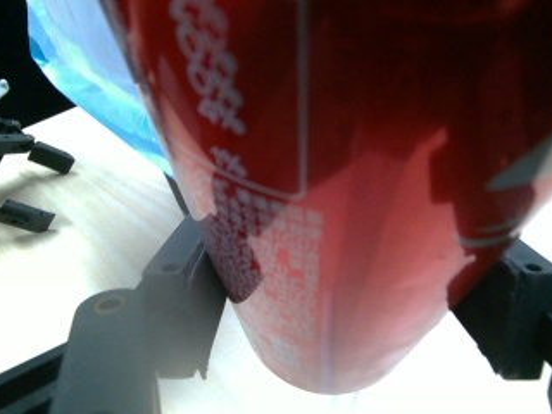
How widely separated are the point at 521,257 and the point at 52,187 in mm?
460

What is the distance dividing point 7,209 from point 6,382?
1.092 feet

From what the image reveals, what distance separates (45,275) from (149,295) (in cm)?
31.0

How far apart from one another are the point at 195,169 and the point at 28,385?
4.8 cm

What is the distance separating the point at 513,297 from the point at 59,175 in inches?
18.75

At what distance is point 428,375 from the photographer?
0.23m

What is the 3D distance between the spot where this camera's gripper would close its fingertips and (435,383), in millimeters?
173

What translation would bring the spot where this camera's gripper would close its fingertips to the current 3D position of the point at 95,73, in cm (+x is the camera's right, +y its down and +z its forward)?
(-11.3, -7.9, 9.6)

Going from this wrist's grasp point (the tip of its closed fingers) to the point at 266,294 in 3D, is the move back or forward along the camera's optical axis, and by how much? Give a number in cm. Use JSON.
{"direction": "back", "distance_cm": 4.6}

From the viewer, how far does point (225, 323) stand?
273 millimetres

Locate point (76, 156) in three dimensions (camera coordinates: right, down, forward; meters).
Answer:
(-0.240, -0.062, 0.469)

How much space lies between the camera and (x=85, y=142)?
1.618ft

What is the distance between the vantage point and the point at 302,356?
80 mm

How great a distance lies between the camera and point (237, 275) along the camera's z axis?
68 mm

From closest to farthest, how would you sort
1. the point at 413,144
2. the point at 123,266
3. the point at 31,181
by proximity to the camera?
the point at 413,144 → the point at 123,266 → the point at 31,181

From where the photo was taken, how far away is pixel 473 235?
50 mm

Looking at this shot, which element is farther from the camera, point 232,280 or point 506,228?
point 232,280

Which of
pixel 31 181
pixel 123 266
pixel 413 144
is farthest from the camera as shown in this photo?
pixel 31 181

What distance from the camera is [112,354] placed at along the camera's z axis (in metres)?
0.06

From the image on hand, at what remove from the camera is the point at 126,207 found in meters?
0.39

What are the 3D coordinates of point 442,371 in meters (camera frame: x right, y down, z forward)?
(0.105, 0.104, 0.228)

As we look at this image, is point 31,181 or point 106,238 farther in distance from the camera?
point 31,181

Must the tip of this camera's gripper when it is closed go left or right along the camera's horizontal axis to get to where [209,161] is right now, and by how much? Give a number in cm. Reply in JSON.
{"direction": "left", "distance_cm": 2.4}

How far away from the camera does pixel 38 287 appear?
0.32 meters

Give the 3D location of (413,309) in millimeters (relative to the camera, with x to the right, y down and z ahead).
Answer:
(24, 18, 65)

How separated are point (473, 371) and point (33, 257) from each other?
364 mm

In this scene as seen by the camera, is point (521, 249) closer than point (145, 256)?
Yes
